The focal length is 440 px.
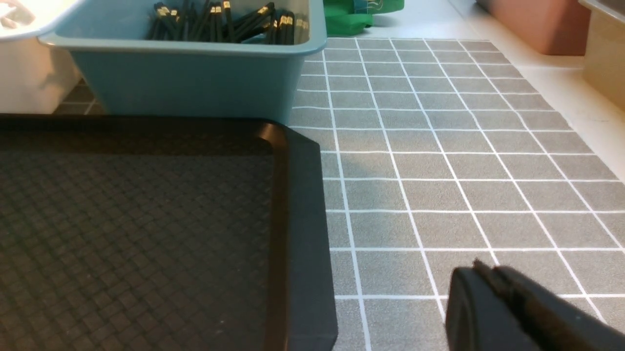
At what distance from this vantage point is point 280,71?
36.6 cm

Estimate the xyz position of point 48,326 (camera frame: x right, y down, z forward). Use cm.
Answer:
(-15.5, 8.1, 25.1)

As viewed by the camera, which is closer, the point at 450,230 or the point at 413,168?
the point at 450,230

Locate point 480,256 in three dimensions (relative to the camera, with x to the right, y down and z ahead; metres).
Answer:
(0.113, 0.052, 0.317)

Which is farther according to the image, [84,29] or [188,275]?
[84,29]

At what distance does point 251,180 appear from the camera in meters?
0.363

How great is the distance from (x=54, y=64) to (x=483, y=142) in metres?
0.405

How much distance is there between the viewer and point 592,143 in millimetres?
441

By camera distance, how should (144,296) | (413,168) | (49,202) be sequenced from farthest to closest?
1. (413,168)
2. (49,202)
3. (144,296)

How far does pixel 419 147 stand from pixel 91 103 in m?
0.326

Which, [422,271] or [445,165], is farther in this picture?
[445,165]

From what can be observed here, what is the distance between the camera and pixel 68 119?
403 mm

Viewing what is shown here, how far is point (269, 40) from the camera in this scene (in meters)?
0.535

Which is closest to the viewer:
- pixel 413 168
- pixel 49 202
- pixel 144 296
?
pixel 144 296

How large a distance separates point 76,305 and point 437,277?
226 mm

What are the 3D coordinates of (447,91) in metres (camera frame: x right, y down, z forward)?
(0.146, -0.106, 0.512)

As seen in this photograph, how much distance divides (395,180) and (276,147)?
0.108 meters

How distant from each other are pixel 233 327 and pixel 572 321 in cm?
20.7

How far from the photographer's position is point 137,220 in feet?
1.052

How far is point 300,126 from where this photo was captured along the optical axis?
43.8cm

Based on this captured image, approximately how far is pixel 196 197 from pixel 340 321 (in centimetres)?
15.0

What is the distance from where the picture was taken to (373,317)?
27.4 centimetres

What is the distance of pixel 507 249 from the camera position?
323 mm
